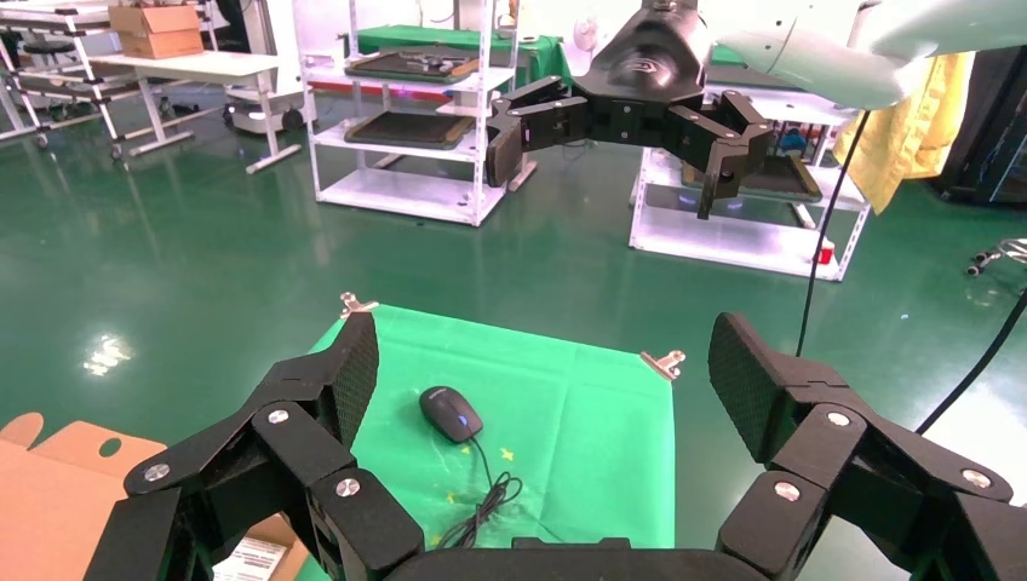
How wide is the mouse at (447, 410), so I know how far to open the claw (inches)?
Around 2.2 inches.
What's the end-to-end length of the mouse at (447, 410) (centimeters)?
Around 9.2 centimeters.
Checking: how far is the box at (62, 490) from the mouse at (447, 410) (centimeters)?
Around 45.6 centimeters.
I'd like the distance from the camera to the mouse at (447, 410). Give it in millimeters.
Around 725 millimeters.
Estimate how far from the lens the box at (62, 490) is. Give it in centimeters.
Around 60.9 centimeters.
